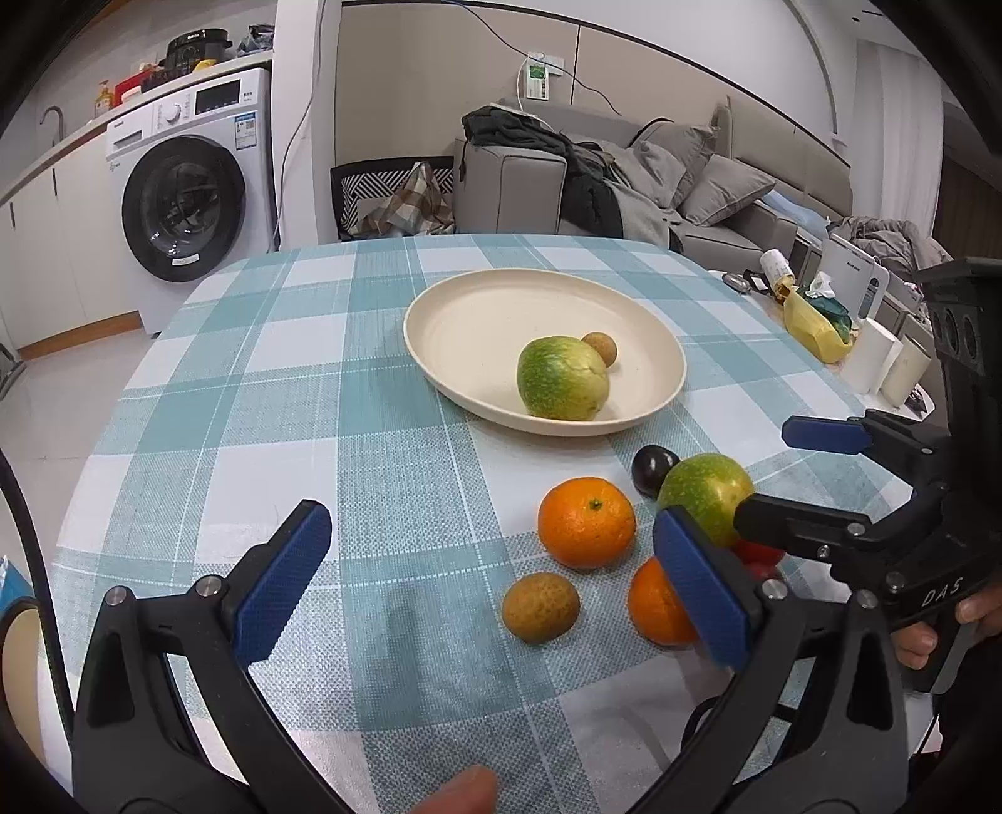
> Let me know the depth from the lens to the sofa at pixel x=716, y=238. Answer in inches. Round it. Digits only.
56
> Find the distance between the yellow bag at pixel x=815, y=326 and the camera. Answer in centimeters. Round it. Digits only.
61
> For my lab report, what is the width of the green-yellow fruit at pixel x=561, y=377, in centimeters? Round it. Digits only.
6
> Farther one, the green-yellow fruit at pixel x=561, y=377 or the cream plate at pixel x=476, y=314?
cream plate
